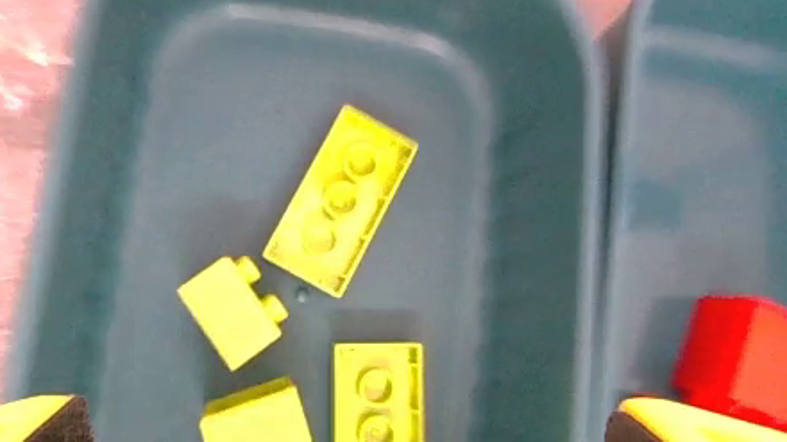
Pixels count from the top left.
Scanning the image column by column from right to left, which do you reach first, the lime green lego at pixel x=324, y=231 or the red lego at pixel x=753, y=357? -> the red lego
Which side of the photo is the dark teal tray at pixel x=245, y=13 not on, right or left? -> right
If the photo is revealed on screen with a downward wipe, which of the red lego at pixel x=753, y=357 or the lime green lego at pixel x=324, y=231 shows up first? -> the lime green lego
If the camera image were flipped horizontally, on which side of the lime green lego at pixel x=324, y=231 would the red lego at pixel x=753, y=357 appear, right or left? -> left
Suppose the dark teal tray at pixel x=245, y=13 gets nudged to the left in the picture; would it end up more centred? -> no
